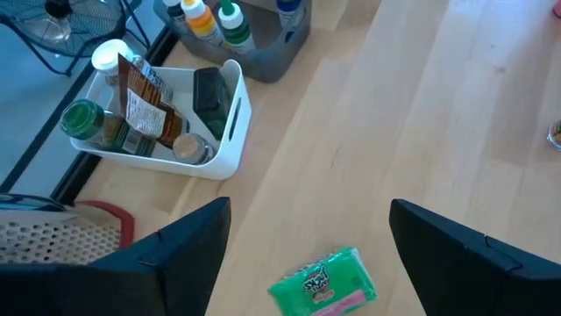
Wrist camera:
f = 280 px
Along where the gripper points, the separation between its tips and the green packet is 123 millimeters.
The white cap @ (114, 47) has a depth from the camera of 327 millimeters.
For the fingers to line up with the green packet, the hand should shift 34 millimeters to the right.
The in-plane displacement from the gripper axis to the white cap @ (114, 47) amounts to 207 millimeters to the left and 67 millimeters up.
